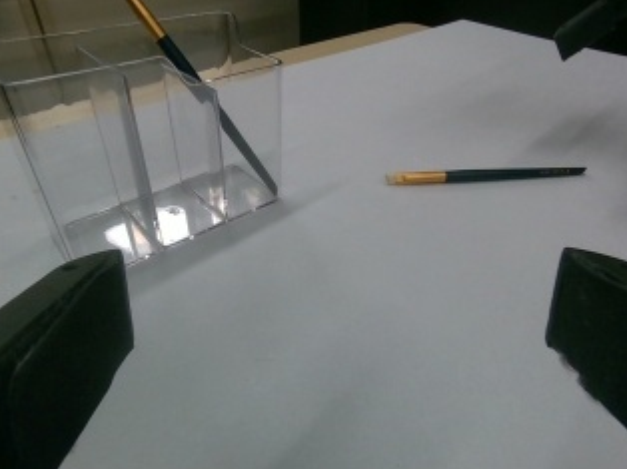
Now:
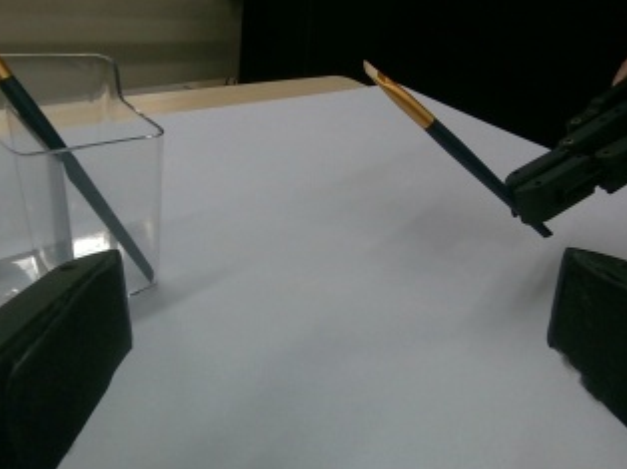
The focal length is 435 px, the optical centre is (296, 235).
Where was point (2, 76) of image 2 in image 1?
[160, 36]
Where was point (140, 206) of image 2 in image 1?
[268, 127]
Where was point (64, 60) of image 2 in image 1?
[197, 20]
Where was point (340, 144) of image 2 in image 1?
[416, 79]
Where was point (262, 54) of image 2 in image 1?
[321, 19]
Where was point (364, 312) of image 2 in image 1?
[458, 207]
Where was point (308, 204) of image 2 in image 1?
[394, 131]
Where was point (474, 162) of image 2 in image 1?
moved
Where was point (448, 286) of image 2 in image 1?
[535, 183]
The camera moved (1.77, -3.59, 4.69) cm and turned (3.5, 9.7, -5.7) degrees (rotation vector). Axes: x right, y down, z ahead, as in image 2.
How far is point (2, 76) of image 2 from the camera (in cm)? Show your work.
Same point in image 1: (160, 36)
Lens distortion: small
With the camera's turn undone = (160, 36) rotated by (-3.5, -9.7, 5.7) degrees = (100, 39)
Parallax in x = 100 - 2 = 98 px
Pixels from centre = 100 - 296 = -196 px
Depth = (focal length · move right - pixels from centre · move ahead) / parallax = (435 · 1.77 - (-196) · 4.69) / 98 = (769.95 - (-919.24)) / 98 = 1689.19 / 98 = 17.2 cm
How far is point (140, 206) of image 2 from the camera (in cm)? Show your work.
Same point in image 1: (268, 127)
Lens distortion: small
With the camera's turn undone = (268, 127) rotated by (-3.5, -9.7, 5.7) degrees = (203, 147)
Parallax in x = 203 - 140 = 63 px
Pixels from centre = 203 - 296 = -93 px
Depth = (focal length · move right - pixels from centre · move ahead) / parallax = (435 · 1.77 - (-93) · 4.69) / 63 = (769.95 - (-436.17)) / 63 = 1206.12 / 63 = 19.1 cm
